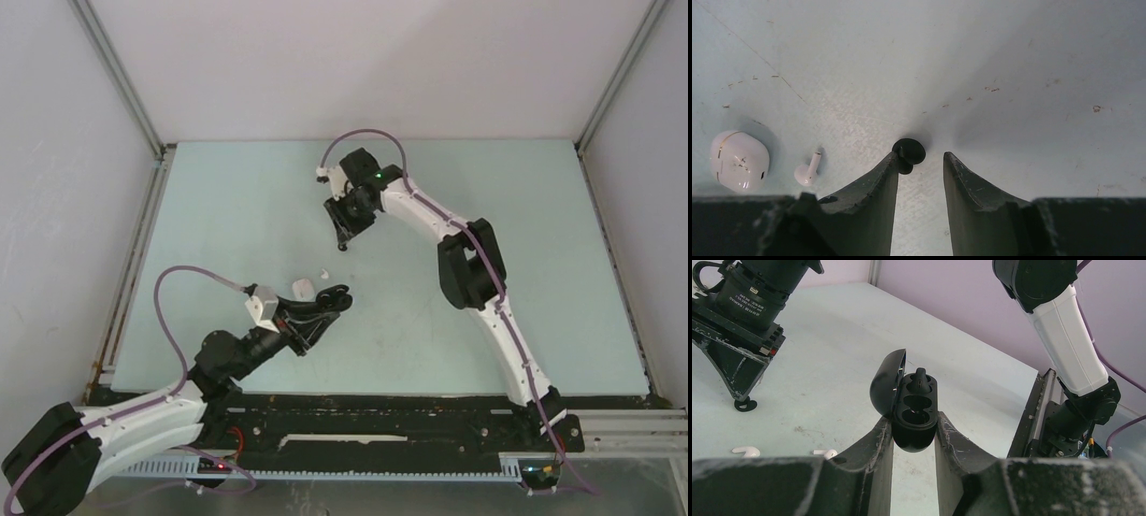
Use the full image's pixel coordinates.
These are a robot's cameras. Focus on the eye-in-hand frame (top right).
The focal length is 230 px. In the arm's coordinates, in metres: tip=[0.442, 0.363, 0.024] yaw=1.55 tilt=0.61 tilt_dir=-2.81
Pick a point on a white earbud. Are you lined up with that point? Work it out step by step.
White earbud: at (806, 171)
Spot straight below the gripper: (923, 150)
Gap right in the image ~ -0.095 m
Gap up in the image ~ -0.026 m
Image right, in the arm's axes = (cos(yaw), sin(yaw)) = (cos(1.55), sin(1.55)) = (0.021, 1.000)
Image up, in the arm's axes = (-sin(yaw), cos(yaw)) = (-1.000, 0.021)
Move = gap right * image right + gap up * image up = -0.095 * (0.021, 1.000) + (-0.026) * (-1.000, 0.021) = (0.024, -0.096) m
Target = tip + move = (0.442, 0.363) + (0.024, -0.096) = (0.466, 0.267) m
Distance to move = sqrt(0.024**2 + (-0.096)**2) = 0.099 m
Lined up (within 0.02 m)? 0.099 >= 0.02, so no
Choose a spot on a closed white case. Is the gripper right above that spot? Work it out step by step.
Closed white case: at (739, 161)
Spot straight below the gripper: (923, 150)
Gap right in the image ~ -0.144 m
Gap up in the image ~ -0.014 m
Image right, in the arm's axes = (cos(yaw), sin(yaw)) = (cos(1.55), sin(1.55)) = (0.021, 1.000)
Image up, in the arm's axes = (-sin(yaw), cos(yaw)) = (-1.000, 0.021)
Move = gap right * image right + gap up * image up = -0.144 * (0.021, 1.000) + (-0.014) * (-1.000, 0.021) = (0.011, -0.144) m
Target = tip + move = (0.442, 0.363) + (0.011, -0.144) = (0.453, 0.219) m
Distance to move = sqrt(0.011**2 + (-0.144)**2) = 0.144 m
Lined up (within 0.02 m)? 0.144 >= 0.02, so no
